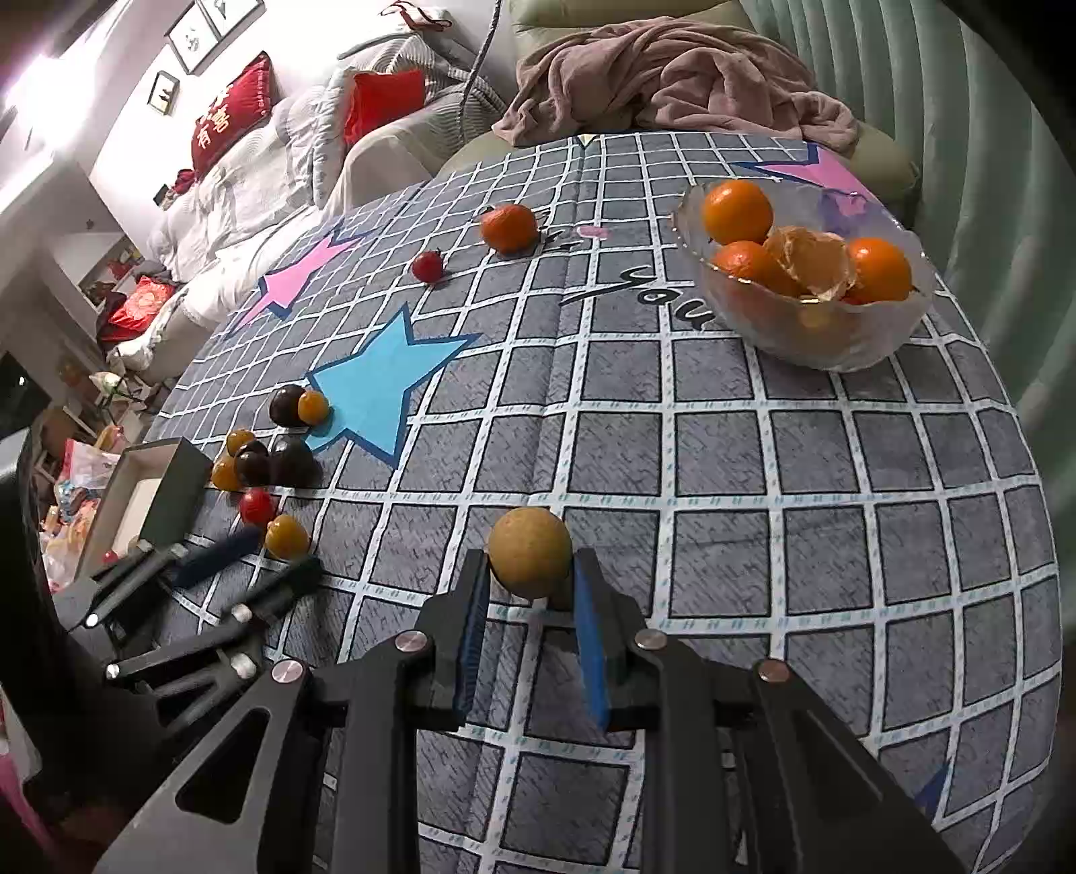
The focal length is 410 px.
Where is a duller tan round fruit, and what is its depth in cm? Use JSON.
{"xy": [528, 544], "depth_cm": 11.1}
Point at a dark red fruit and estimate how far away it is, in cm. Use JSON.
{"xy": [428, 268], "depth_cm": 26.1}
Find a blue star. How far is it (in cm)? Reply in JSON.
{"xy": [368, 386], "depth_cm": 22.5}
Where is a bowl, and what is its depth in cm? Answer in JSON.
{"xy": [827, 335], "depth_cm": 11.2}
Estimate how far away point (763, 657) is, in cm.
10.0
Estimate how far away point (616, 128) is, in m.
0.613
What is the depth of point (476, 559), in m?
0.107
